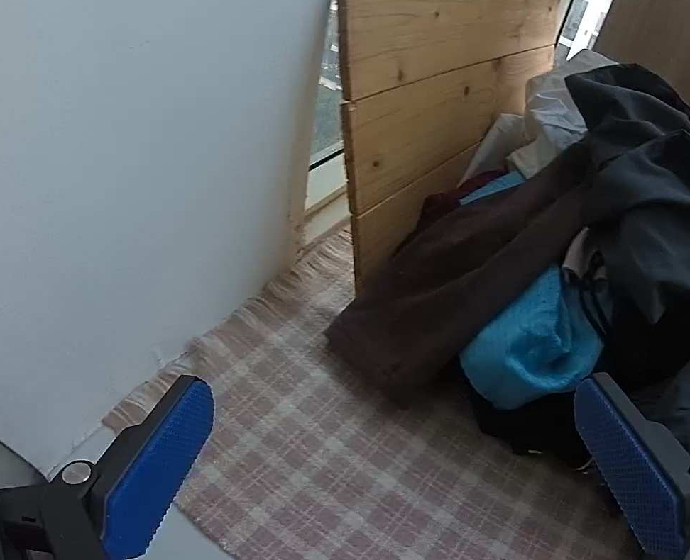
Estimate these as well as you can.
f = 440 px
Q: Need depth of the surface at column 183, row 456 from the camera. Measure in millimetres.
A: The camera is separated from the surface at column 183, row 456 by 91 millimetres.
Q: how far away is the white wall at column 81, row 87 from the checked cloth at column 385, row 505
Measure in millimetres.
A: The segment joining the checked cloth at column 385, row 505 and the white wall at column 81, row 87 has a length of 290 millimetres.
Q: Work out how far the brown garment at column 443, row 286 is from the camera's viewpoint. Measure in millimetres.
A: The distance from the camera to the brown garment at column 443, row 286 is 306 millimetres.
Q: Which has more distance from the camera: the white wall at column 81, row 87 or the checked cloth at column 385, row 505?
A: Of the checked cloth at column 385, row 505 and the white wall at column 81, row 87, the one sitting further away is the checked cloth.
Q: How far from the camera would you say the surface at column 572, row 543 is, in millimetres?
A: The depth of the surface at column 572, row 543 is 247 millimetres.
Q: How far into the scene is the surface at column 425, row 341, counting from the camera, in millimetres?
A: The surface at column 425, row 341 lies at roughly 292 millimetres from the camera.
